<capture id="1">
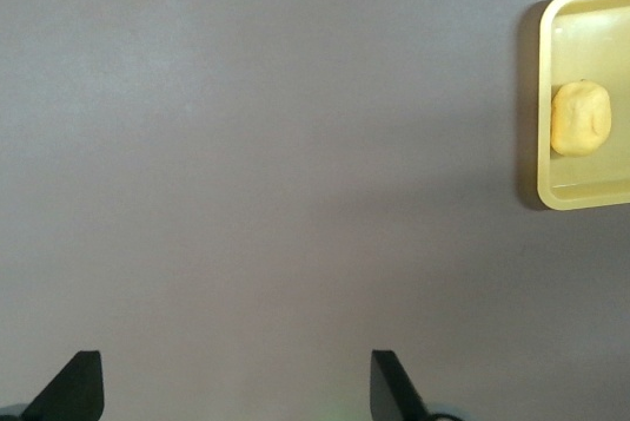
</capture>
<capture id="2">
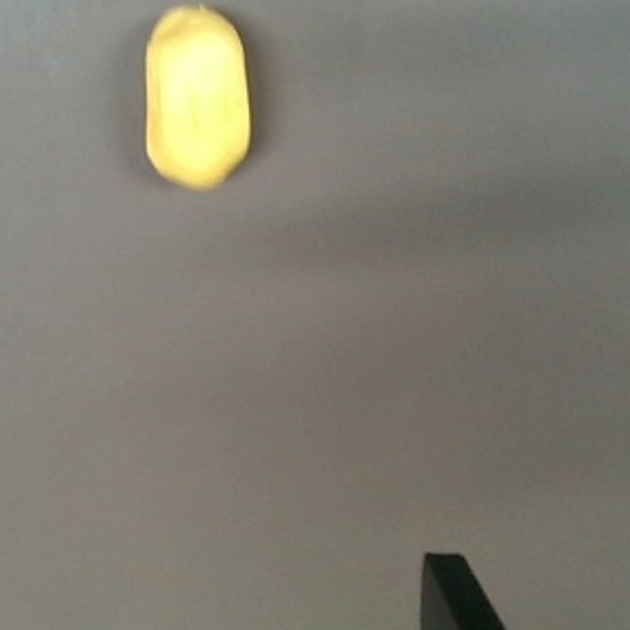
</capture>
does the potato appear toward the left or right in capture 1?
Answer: Right.
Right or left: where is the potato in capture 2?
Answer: Left.
